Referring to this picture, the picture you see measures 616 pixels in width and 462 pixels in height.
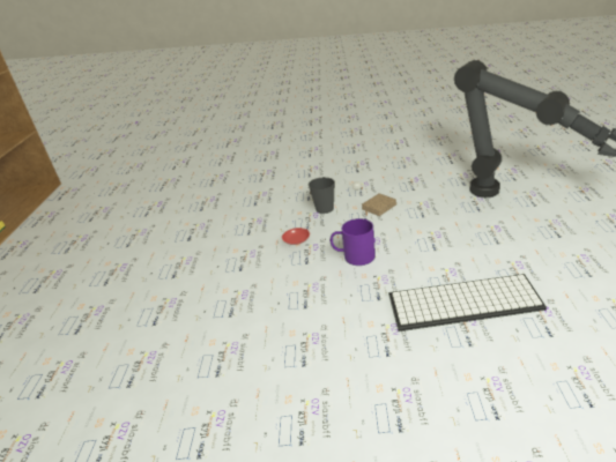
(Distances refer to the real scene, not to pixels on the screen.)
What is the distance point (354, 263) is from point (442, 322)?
0.324m

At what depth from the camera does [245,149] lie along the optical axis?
2098 millimetres

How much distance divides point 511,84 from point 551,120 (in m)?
0.158

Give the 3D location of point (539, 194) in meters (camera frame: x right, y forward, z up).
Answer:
(0.771, 1.488, 0.122)

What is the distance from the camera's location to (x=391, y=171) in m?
1.760

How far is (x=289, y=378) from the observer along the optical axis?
1.009m

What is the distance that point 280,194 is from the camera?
1.709 m

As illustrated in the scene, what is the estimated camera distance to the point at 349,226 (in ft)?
4.341

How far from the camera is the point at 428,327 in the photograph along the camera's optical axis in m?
1.063

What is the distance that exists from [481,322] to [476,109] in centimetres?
69.4

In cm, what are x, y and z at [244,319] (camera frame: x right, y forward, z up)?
(-15.1, 118.4, -21.5)

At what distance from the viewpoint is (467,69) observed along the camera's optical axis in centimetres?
133.9

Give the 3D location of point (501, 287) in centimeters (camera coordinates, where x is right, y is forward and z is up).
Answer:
(47.7, 111.8, -14.0)

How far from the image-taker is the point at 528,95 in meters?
1.287

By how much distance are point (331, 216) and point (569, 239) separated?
0.728m

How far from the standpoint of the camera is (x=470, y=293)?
1118 mm

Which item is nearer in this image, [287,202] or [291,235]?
[291,235]

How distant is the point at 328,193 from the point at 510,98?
2.042 feet

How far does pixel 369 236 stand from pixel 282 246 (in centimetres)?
29.6
